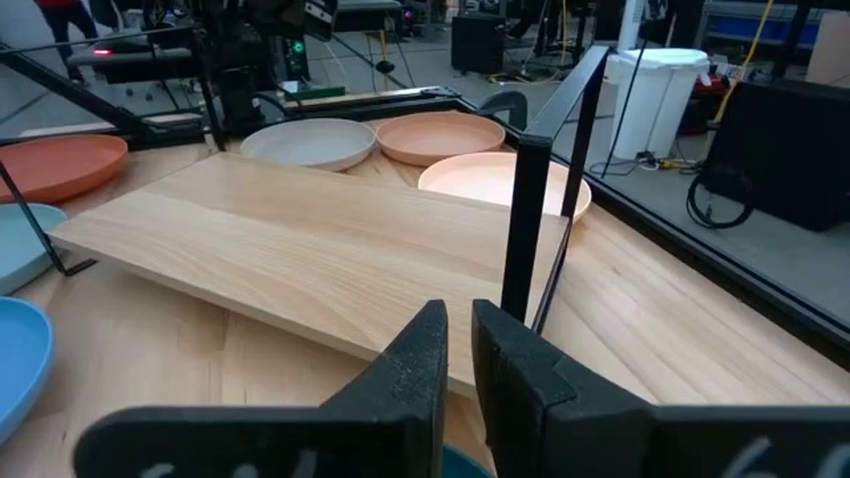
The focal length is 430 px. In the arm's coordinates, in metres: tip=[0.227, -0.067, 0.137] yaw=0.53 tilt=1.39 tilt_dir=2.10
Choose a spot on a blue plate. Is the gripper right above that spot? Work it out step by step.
Blue plate: pixel (24, 323)
Where the gripper would land: below the picture
Gap right in the picture ~ -0.290 m
Gap up in the picture ~ 0.141 m
Picture right, in the arm's axes = (cos(yaw), sin(yaw)) = (cos(0.53), sin(0.53)) = (0.863, 0.506)
Picture up, in the arm's axes = (-sin(yaw), cos(yaw)) = (-0.506, 0.863)
Move = gap right * picture right + gap up * picture up = -0.290 * (0.863, 0.506) + 0.141 * (-0.506, 0.863) = (-0.322, -0.025) m
New position = tip + move = (0.227, -0.067) + (-0.322, -0.025) = (-0.095, -0.092) m
Length of the move = sqrt((-0.322)**2 + (-0.025)**2) = 0.323 m
Lined up (within 0.02 m)? 0.323 >= 0.02, so no
